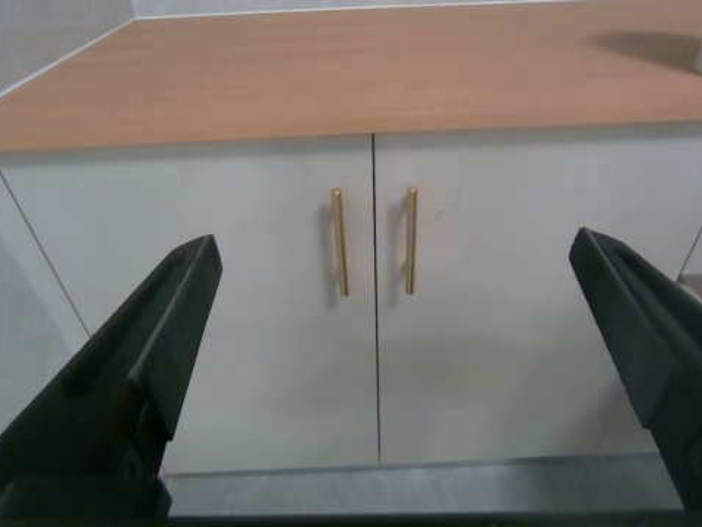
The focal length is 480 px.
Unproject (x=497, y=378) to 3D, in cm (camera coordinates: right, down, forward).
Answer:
(23.3, 18.2, 74.7)

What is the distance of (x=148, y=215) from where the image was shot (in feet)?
1.771

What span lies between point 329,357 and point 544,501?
57.5 centimetres

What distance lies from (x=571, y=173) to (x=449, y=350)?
307 millimetres

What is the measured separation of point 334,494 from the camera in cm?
95.0

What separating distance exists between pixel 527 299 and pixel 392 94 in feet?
1.067

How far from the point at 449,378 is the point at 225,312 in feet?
1.168

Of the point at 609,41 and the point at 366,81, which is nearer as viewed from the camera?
the point at 366,81

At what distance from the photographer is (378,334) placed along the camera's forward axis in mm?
674

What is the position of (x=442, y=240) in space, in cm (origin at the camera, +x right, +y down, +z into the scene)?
(11.0, -2.7, 57.3)

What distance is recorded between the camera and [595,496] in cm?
92.8

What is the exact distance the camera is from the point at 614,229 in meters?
0.566

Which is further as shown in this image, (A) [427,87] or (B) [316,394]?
(B) [316,394]

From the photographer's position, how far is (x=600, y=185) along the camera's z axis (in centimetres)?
52.8

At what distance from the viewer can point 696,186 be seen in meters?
0.532

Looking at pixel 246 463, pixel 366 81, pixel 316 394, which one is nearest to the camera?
pixel 366 81

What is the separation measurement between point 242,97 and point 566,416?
2.399 ft

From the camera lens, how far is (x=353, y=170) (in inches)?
20.04

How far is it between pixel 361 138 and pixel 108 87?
333mm

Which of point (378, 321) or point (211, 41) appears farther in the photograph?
point (211, 41)

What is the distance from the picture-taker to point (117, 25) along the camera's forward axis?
82.2 cm

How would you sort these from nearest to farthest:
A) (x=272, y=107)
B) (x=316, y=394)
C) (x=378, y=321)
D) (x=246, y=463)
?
(x=272, y=107), (x=378, y=321), (x=316, y=394), (x=246, y=463)

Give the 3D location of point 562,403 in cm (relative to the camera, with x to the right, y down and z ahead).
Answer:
(35.9, 23.7, 79.4)
